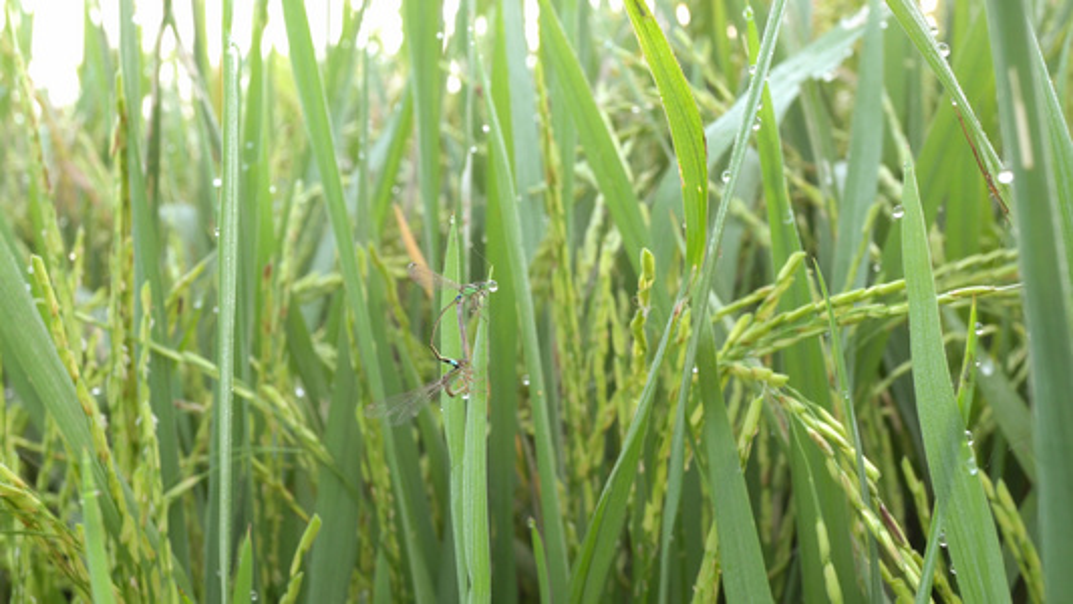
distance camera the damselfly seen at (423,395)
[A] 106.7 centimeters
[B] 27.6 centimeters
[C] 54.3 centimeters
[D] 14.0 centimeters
[B] 27.6 centimeters
